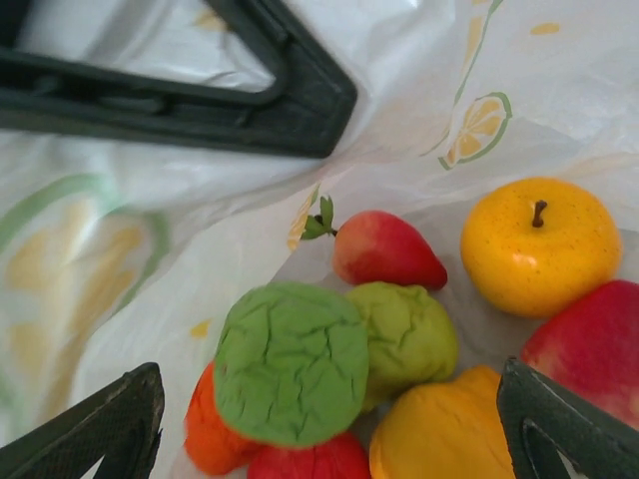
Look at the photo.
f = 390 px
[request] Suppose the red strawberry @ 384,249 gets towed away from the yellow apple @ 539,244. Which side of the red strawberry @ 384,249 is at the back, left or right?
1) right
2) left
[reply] 1) right
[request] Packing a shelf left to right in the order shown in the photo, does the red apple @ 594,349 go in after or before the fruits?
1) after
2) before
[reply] 1) after
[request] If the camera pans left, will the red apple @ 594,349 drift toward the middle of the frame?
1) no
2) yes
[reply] 1) no
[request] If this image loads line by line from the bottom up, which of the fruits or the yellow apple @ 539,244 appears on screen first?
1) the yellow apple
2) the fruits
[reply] 2) the fruits
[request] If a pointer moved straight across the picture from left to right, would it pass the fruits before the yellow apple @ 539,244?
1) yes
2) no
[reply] 1) yes
